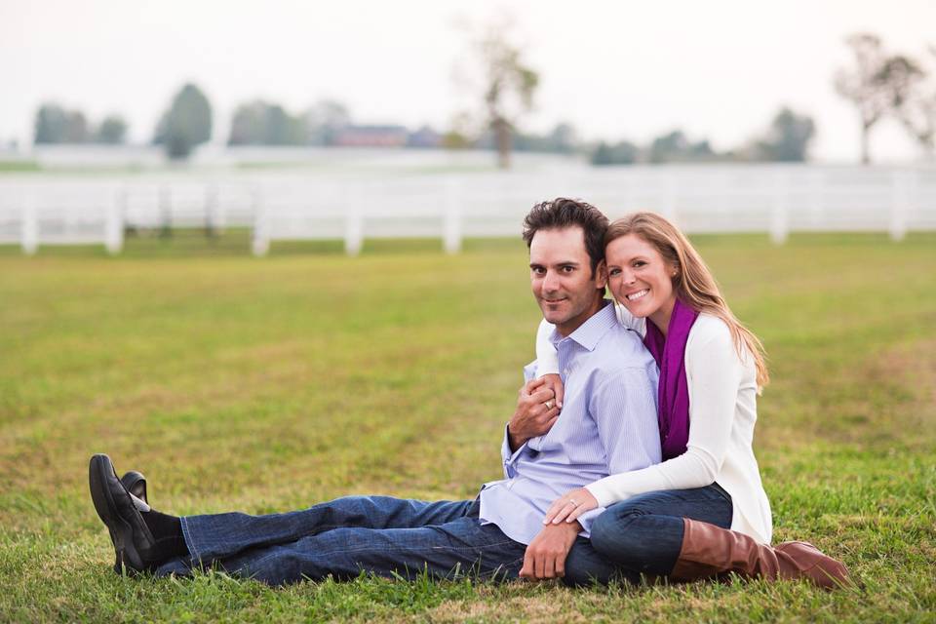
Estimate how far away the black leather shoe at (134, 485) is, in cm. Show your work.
Edge pixels: (120, 477), (148, 503)
True size parallel to the image plane ≈ 14.2 cm
Size in pixels = √((148 - 120)² + (503 - 477)²) = 38 px
Focal length ≈ 1050 px
Depth = focal length × true size / size in pixels = 1050 × 14.2 / 38 = 392.4 cm
